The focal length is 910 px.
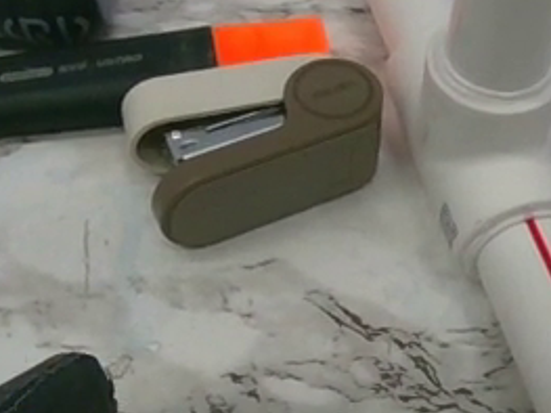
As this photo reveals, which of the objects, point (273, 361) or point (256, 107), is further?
point (256, 107)

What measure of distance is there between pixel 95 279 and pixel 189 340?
3.0cm

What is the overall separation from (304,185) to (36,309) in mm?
73

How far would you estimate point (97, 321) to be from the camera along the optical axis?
22.9 centimetres

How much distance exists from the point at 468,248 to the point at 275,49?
0.082 metres

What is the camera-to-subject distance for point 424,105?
0.222m

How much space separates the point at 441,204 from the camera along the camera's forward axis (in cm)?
22.6

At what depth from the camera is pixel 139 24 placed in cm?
29.0

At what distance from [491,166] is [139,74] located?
10.1 centimetres

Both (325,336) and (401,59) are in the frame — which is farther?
(401,59)

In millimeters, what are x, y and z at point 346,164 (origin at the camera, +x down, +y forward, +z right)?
(-11, 241, 19)

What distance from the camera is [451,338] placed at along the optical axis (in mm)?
224

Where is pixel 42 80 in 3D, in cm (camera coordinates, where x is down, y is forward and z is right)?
(-3.3, 25.8, -6.1)

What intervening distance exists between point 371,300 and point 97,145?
8.9 centimetres

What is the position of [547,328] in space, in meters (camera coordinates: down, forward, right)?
(0.027, 0.194, 0.060)

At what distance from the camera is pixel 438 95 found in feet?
0.696

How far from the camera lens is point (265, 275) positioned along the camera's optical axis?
236mm

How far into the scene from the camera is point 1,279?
9.32 inches

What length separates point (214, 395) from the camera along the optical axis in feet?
0.710

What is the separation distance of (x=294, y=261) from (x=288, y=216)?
0.044ft
